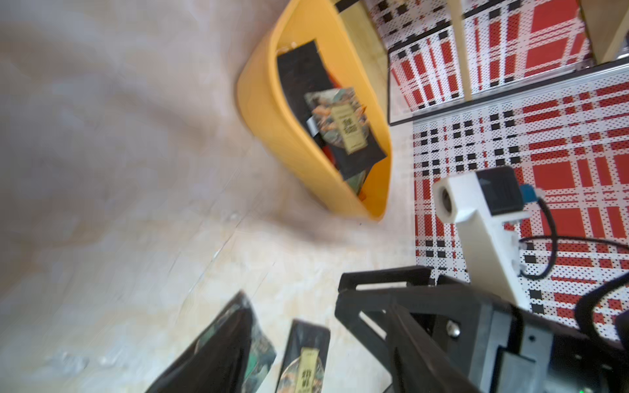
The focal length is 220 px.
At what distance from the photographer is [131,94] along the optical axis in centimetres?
14.6

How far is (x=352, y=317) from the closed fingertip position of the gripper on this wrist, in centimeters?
4.9

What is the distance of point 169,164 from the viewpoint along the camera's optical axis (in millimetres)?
161

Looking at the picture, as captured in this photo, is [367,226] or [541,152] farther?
[541,152]

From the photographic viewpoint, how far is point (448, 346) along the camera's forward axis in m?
0.113

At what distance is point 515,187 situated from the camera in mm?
147

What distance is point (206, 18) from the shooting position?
0.193 metres

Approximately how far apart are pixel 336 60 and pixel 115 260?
29.2 centimetres

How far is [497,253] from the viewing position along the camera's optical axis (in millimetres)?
141

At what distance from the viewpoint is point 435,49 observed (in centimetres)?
58.1

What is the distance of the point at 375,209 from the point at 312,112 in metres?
0.163

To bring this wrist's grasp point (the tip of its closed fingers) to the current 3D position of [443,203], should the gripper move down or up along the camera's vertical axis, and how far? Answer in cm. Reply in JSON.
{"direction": "up", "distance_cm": 4.3}

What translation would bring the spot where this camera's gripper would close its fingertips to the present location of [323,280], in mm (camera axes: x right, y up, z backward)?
(9, -59, -202)

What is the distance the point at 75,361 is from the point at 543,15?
840 mm

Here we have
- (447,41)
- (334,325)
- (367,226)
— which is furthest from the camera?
(447,41)

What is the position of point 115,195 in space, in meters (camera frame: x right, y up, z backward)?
(-0.125, -0.001, -0.136)

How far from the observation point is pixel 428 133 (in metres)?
0.787

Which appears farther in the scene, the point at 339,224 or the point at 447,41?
the point at 447,41

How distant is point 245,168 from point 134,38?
0.114m

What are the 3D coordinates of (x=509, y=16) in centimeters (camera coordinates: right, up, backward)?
(42.5, 36.7, -48.5)

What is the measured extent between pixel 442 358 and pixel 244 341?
7.1cm

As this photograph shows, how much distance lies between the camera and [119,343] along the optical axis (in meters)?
0.133

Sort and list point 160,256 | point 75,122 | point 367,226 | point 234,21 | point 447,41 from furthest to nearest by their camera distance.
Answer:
1. point 447,41
2. point 367,226
3. point 234,21
4. point 160,256
5. point 75,122

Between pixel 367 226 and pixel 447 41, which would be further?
pixel 447 41

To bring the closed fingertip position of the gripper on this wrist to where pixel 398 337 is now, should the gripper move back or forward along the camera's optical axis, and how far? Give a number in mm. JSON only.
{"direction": "back", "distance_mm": 17}

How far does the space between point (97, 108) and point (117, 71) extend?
0.088 feet

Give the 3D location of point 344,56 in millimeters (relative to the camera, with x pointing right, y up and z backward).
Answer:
(36, 165, -281)
